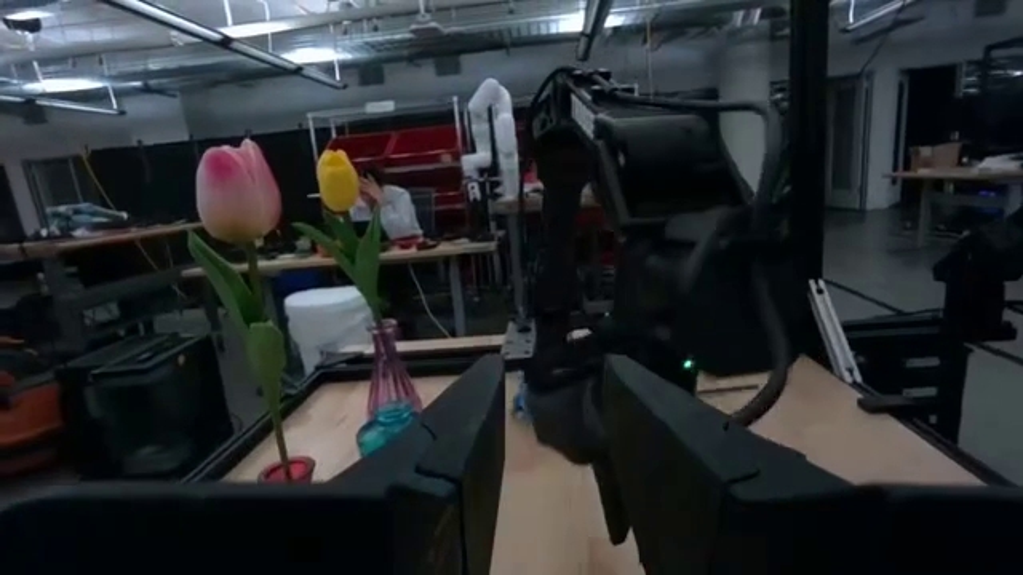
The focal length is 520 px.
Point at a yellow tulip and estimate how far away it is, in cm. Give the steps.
Pixel: (336, 170)
Edge pixels: (338, 150), (338, 211)
Apparent size = 211 − 150 = 61 px
True size ≈ 5.6 cm
Depth = focal length × true size ÷ apparent size = 520 × 5.6 ÷ 61 = 47.7 cm
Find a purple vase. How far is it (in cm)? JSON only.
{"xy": [392, 382], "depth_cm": 57.3}
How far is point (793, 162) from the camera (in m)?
0.711
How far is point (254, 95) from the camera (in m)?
5.016
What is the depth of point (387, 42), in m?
4.950
